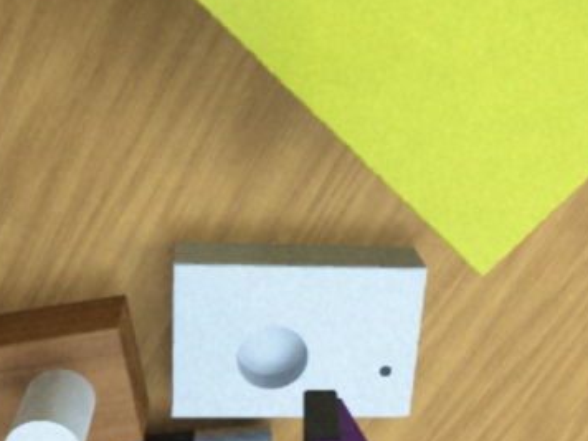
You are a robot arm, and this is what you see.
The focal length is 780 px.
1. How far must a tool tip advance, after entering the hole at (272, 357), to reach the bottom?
8 millimeters.
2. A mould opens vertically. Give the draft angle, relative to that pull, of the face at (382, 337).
90 deg.
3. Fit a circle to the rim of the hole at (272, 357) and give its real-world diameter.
22 millimeters.
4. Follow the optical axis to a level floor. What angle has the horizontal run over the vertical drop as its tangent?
21 deg.
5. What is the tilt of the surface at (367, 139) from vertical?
78 deg.
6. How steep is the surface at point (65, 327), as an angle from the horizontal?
89 deg.
